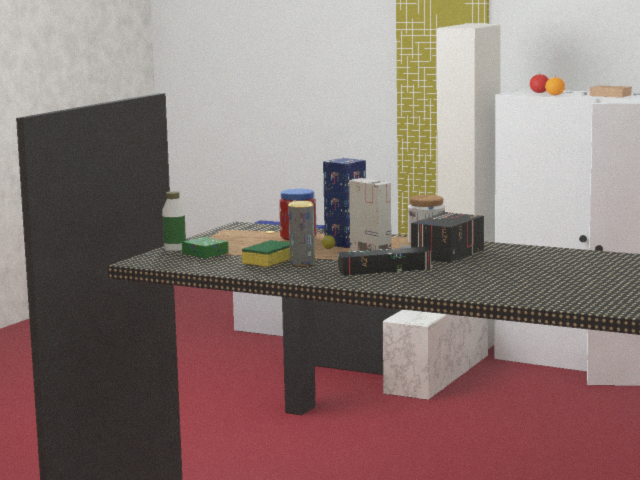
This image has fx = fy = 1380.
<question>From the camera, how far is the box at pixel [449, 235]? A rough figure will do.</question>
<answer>The box at pixel [449, 235] is at a depth of 10 feet.</answer>
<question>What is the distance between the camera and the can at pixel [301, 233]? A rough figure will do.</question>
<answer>The can at pixel [301, 233] is at a depth of 10 feet.</answer>
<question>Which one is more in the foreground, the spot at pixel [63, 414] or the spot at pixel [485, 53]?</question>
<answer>Checking the spot at pixel [63, 414] against the spot at pixel [485, 53], the one with less depth is the spot at pixel [63, 414].</answer>
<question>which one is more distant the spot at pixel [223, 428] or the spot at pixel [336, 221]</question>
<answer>Given the spot at pixel [223, 428] and the spot at pixel [336, 221], the farther one from the lens is the spot at pixel [223, 428].</answer>
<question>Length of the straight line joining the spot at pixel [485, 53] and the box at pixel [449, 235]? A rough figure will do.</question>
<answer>The vector from the spot at pixel [485, 53] to the box at pixel [449, 235] has a length of 7 feet.</answer>
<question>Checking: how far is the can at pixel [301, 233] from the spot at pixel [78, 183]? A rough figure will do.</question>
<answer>A string stretched from the can at pixel [301, 233] to the spot at pixel [78, 183] would measure 2 feet.</answer>
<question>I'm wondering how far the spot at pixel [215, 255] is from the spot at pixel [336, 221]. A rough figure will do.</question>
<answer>The distance from the spot at pixel [336, 221] to the spot at pixel [215, 255] is 1 foot.</answer>
